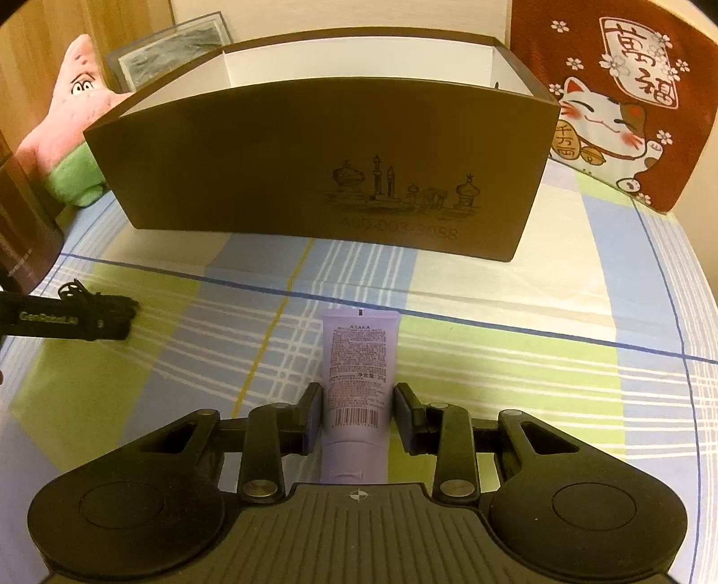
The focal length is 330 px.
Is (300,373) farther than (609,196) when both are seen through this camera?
No

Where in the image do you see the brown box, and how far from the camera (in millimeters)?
(314, 166), 187 millimeters

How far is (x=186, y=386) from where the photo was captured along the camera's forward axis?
180mm

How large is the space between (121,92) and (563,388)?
2.155 feet

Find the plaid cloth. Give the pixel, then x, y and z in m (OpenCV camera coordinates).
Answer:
[516, 373], at (0.089, 0.035, 0.171)

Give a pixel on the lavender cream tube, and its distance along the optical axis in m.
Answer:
(360, 360), 0.138 m

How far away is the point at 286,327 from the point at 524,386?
14.3 centimetres

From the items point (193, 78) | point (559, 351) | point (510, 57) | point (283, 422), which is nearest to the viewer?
point (283, 422)

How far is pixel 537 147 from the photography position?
14.2 cm

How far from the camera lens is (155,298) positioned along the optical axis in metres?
0.222

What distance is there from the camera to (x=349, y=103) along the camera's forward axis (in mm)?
148

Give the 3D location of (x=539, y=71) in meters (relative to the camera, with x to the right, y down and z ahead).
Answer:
(0.183, -0.241, 0.235)

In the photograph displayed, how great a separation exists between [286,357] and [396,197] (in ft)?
0.378

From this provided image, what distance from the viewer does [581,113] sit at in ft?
0.784

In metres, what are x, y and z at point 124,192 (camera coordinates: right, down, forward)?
(-0.208, -0.105, 0.232)

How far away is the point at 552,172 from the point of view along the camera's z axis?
0.286 metres

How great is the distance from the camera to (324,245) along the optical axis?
237 millimetres

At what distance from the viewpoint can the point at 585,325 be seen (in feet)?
0.602

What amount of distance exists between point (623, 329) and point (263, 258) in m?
0.263

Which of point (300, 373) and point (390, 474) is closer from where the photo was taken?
point (390, 474)
